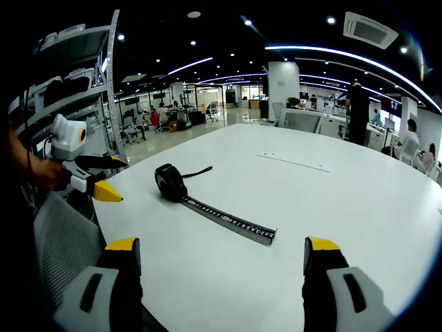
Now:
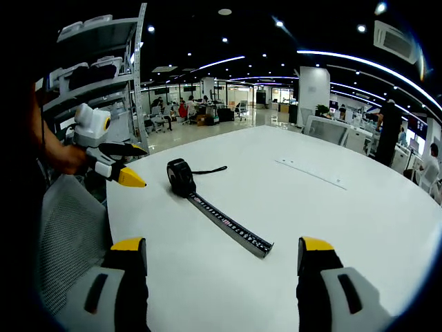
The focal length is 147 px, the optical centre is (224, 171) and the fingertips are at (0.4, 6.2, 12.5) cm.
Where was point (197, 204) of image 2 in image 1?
[191, 206]
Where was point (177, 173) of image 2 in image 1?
[167, 179]
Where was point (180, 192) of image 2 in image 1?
[172, 197]
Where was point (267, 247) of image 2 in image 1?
[271, 233]
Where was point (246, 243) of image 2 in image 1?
[250, 234]
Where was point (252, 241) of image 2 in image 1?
[256, 231]
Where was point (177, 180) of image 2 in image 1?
[167, 186]
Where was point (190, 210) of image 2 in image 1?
[185, 213]
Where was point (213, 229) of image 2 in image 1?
[213, 227]
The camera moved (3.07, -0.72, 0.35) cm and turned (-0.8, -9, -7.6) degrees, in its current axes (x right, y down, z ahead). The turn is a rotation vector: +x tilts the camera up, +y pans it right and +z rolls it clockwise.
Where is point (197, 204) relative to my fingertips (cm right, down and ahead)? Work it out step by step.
Match in image 1: (191, 206)
Lens distortion: small
With the camera's turn undone = (191, 206) rotated by (0.8, 9, 7.6) degrees = (211, 200)
Shift in x = 211 - 197 = 14 px
Pixels from centre = 211 - 224 = -13 px
Depth = (focal length × move right - pixels from centre × move ahead) / shift = (147 × 3.07 - (-13) × 0.35) / 14 = (451.29 - (-4.55)) / 14 = 455.84 / 14 = 32.6 cm
Right of the camera ≈ -6.2 cm
Down from the camera ≈ 7.5 cm
Offset = (right, down, depth) - fingertips = (-6.2, 7.5, 32.6) - (0.4, 6.2, 12.5) = (-6.6, 1.3, 20.1) cm
Between the fingers? no
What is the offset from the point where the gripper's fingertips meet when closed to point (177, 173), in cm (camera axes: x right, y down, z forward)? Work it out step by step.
Match in image 1: (167, 179)
Lens distortion: too large to triangulate
Depth by eye ≈ 34.2 cm
Right of the camera ≈ -11.3 cm
Down from the camera ≈ 0.6 cm
Offset = (right, down, depth) - fingertips = (-11.3, 0.6, 34.2) - (0.4, 6.2, 12.5) = (-11.7, -5.6, 21.7) cm
Between the fingers? no
